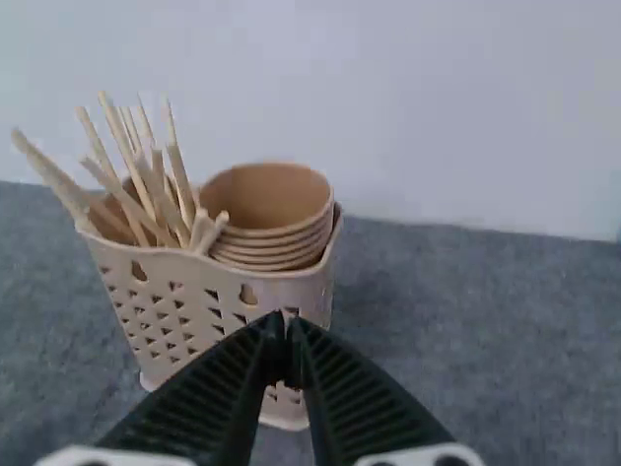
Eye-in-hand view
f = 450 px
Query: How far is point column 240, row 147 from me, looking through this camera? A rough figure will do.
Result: Roughly 50 cm.
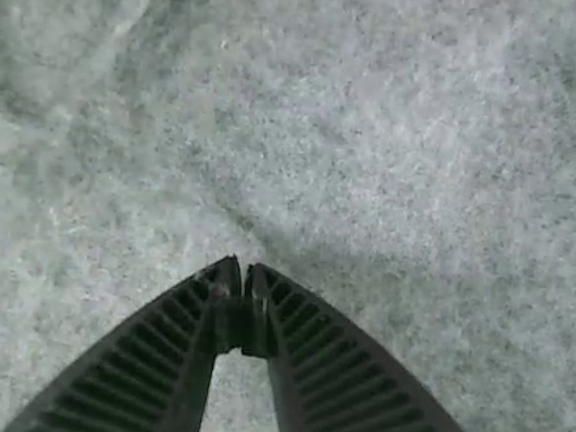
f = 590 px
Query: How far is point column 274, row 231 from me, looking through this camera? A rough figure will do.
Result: Roughly 14 cm.
